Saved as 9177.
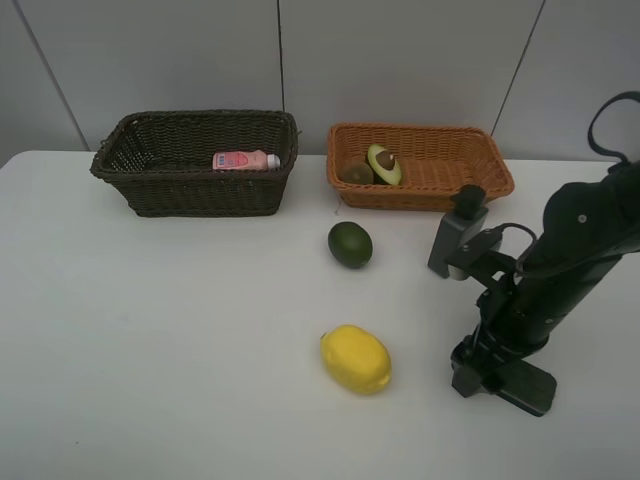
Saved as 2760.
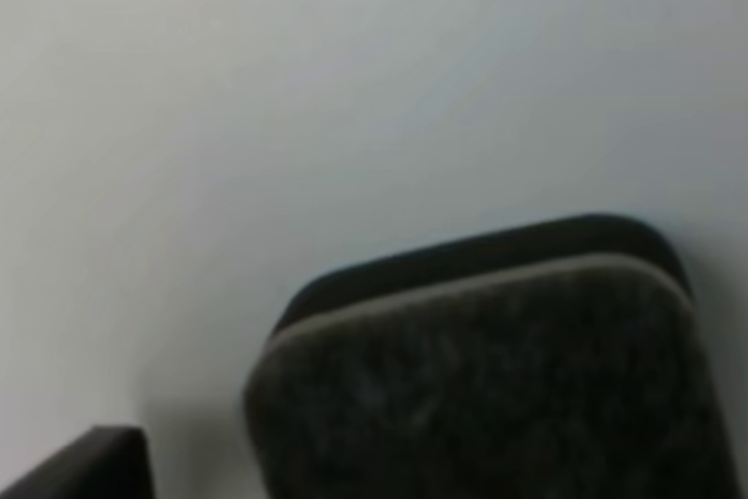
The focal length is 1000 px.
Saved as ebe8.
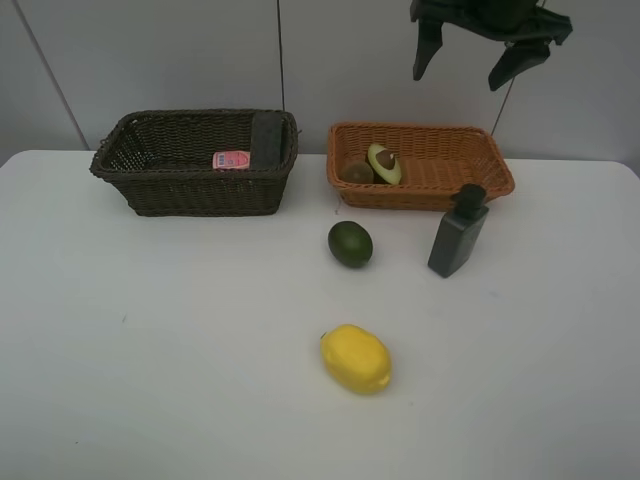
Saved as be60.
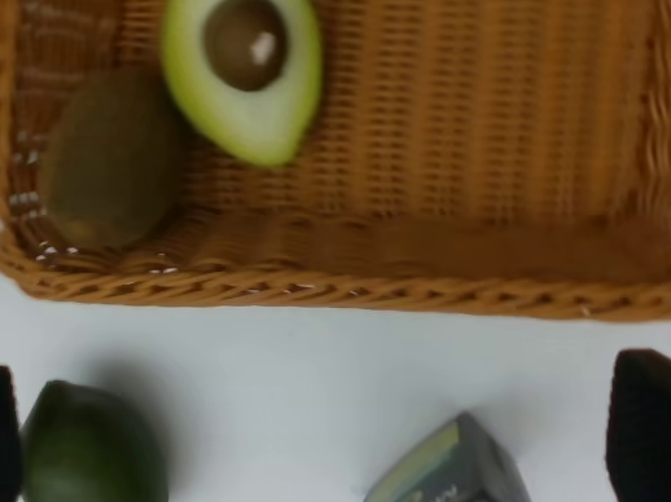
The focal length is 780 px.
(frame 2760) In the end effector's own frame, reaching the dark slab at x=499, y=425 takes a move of 0.004 metres to the left, 0.016 metres up and 0.015 metres back.
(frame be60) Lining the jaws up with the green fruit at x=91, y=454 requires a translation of 0.079 metres to the left and 0.131 metres down.
